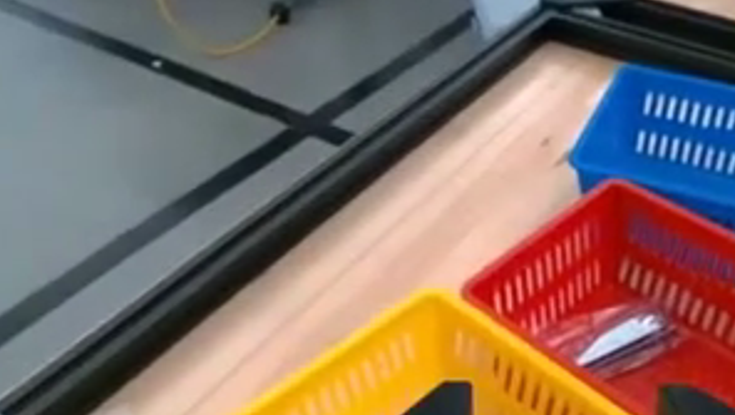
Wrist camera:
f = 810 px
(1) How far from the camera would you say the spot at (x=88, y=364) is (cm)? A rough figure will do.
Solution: 36
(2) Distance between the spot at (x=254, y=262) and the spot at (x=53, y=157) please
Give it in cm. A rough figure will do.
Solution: 180
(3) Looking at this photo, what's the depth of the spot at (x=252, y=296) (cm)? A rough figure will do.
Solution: 41
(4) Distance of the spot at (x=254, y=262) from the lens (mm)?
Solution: 421
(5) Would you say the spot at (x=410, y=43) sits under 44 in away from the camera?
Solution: no
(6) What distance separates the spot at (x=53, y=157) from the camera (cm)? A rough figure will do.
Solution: 208
